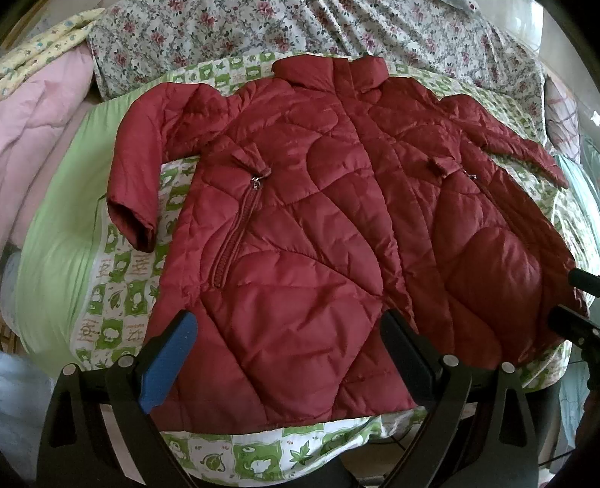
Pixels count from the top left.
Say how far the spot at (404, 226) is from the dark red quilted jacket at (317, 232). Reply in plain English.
The actual distance between the spot at (404, 226) and the dark red quilted jacket at (317, 232) is close to 90 mm.
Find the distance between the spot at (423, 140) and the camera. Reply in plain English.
The distance from the camera to the spot at (423, 140) is 281 mm.
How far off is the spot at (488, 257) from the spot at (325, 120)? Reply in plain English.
The spot at (325, 120) and the spot at (488, 257) sit about 268 mm from each other.
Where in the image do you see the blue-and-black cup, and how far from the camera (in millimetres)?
I can't spot any blue-and-black cup.
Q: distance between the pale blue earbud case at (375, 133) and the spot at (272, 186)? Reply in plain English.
I can't tell, because I don't see any pale blue earbud case.
